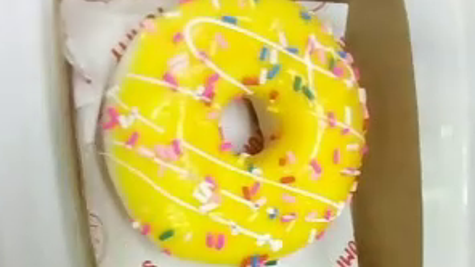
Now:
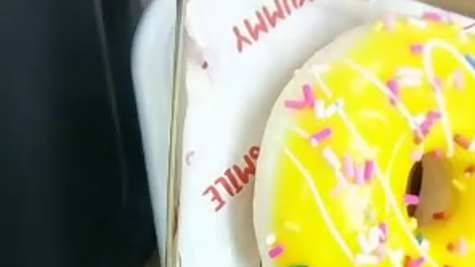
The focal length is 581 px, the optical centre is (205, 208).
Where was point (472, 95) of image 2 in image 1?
moved
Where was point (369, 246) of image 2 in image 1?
moved
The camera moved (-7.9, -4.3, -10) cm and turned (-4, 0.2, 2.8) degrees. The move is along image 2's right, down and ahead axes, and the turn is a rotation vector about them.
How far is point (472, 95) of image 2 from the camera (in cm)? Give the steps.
Same point in image 1: it moved, so can't triangulate
Depth by eye ≈ 12.4 cm
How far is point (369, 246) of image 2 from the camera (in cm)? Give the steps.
Same point in image 1: it moved, so can't triangulate
Depth by eye ≈ 12.1 cm
